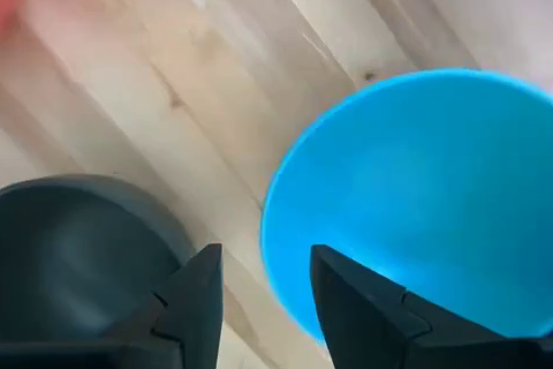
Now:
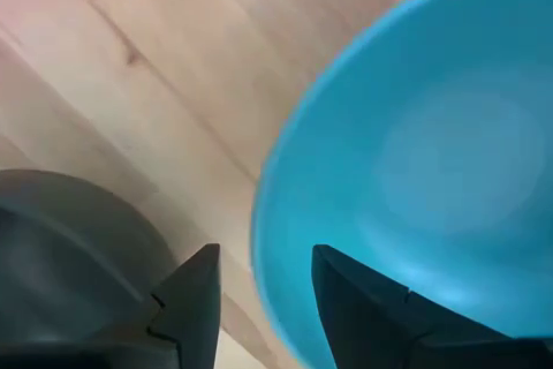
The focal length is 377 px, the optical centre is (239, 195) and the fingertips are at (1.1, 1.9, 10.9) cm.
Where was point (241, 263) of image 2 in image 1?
[239, 259]
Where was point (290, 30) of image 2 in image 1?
[285, 96]
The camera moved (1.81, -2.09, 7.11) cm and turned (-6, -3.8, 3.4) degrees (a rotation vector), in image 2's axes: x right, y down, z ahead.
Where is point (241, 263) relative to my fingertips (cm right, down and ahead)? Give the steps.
Match in image 1: (239, 259)
Lens distortion: small
Without the rotation = (239, 259) rotated by (6, 3.8, -3.4) degrees = (266, 218)
Shift in y = 218 - 263 = -45 px
Pixels from centre = 218 - 195 = 23 px
Depth = (focal length * move down - pixels from centre * move ahead) / shift = (377 * (-2.09) - 23 * 7.11) / (-45) = (-787.93 - 163.53) / (-45) = -951.46 / (-45) = 21.1 cm
Right of the camera = (x - centre x) * depth / focal length = (241 - 239) * 21.1 / 377 = 0.1 cm
Down from the camera = (y - centre y) * depth / focal length = (263 - 195) * 21.1 / 377 = 3.8 cm
Offset = (right, down, depth) - fingertips = (0.1, 3.8, 21.1) - (1.1, 1.9, 10.9) = (-1.0, 1.9, 10.2) cm
Between the fingers? no
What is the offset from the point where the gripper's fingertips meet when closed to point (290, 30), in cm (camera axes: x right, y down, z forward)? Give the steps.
Match in image 1: (285, 96)
Lens distortion: small
Without the rotation = (285, 96) rotated by (6, 3.8, -3.4) degrees = (305, 48)
Shift in y = 48 - 30 = 18 px
Pixels from centre = 48 - 195 = -147 px
Depth = (focal length * move down - pixels from centre * move ahead) / shift = (377 * (-2.09) - (-147) * 7.11) / 18 = (-787.93 - (-1045.17)) / 18 = 257.24 / 18 = 14.3 cm
Right of the camera = (x - centre x) * depth / focal length = (290 - 239) * 14.3 / 377 = 1.9 cm
Down from the camera = (y - centre y) * depth / focal length = (30 - 195) * 14.3 / 377 = -6.3 cm
Offset = (right, down, depth) - fingertips = (1.9, -6.3, 14.3) - (1.1, 1.9, 10.9) = (0.8, -8.2, 3.4) cm
Between the fingers? no
